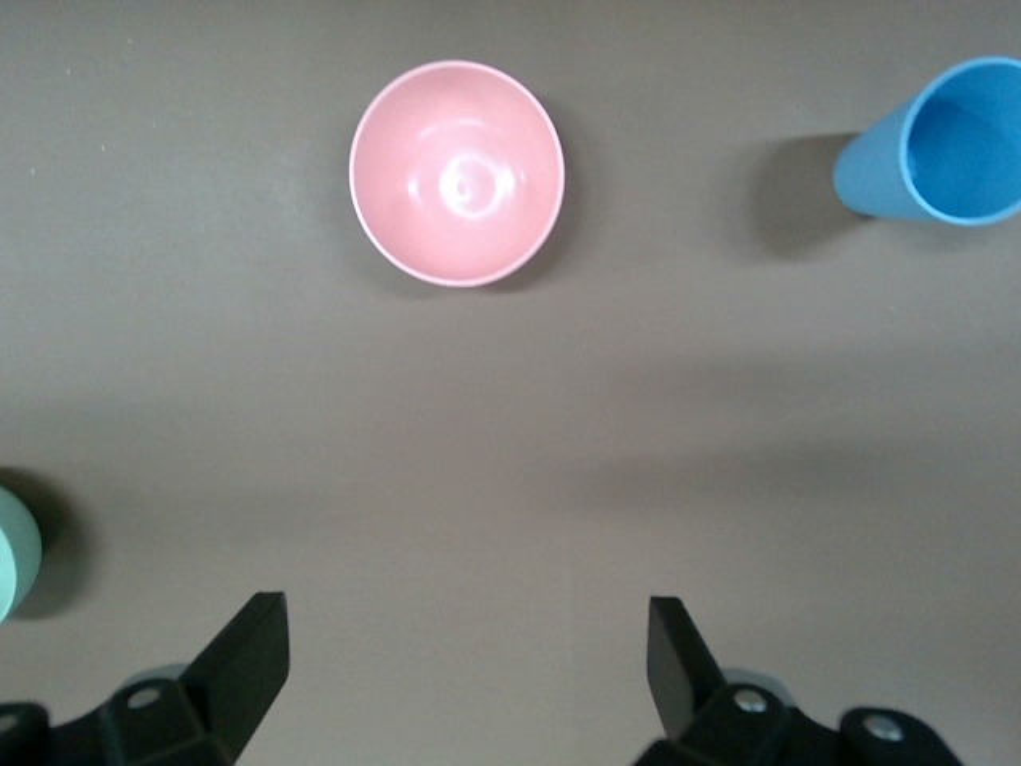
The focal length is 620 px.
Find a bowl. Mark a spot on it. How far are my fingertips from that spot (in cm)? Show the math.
Where the fingertips would meet: pixel (473, 610), depth ≈ 16.4 cm
Bowl: pixel (455, 171), depth ≈ 43.3 cm
Ahead = object depth - fingertip depth = 43.3 - 16.4 = 26.9 cm
Right of the fingertips ≈ -3.1 cm
Down from the fingertips ≈ -21.0 cm
Total distance = √(ahead² + right² + down²) = √(26.9² + (-3.1)² + (-21.0)²) = 34.3 cm
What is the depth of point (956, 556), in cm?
48.3
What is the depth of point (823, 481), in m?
0.475
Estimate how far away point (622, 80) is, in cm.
42.6
